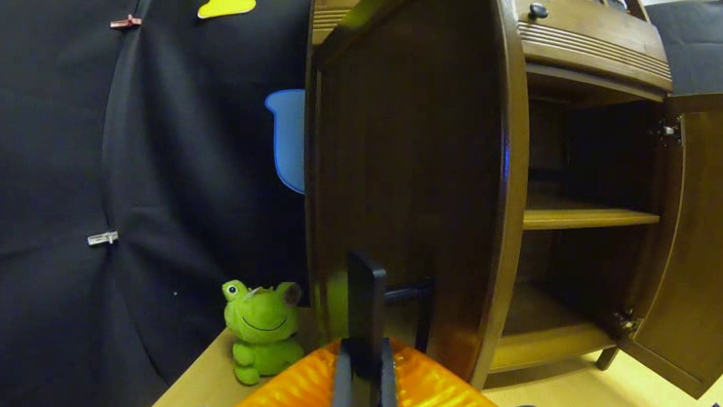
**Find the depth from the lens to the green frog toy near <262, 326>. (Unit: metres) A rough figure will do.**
0.49

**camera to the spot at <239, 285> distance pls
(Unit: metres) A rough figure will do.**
0.52

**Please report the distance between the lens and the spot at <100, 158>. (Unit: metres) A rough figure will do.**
0.65

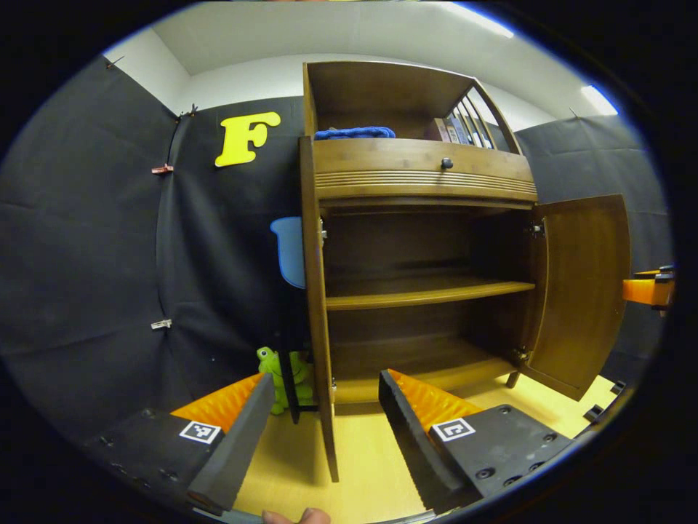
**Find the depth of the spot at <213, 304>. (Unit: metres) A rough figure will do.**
0.85

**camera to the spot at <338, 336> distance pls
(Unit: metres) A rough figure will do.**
0.82

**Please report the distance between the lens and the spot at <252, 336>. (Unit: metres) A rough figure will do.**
0.90

